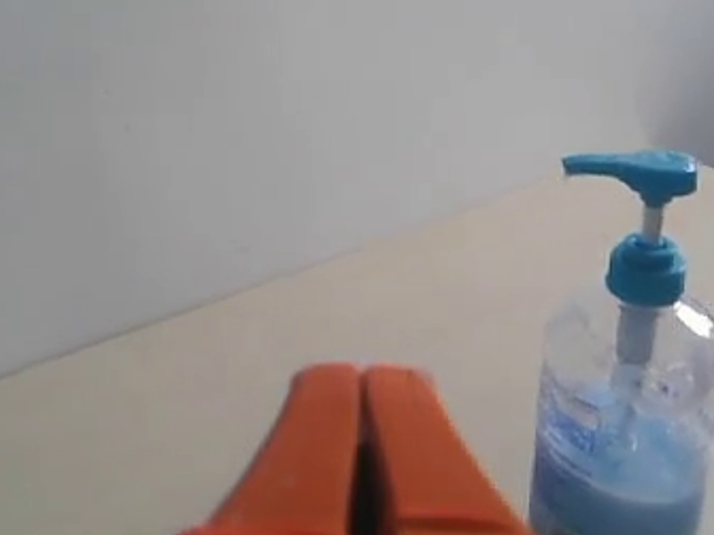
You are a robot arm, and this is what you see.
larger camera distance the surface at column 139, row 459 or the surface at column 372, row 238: surface at column 372, row 238
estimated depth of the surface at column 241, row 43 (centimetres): 73.8
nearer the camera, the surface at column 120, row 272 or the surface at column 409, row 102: surface at column 120, row 272
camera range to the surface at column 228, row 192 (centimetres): 78.9
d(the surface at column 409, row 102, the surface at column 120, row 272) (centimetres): 28.3
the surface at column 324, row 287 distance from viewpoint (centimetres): 84.4
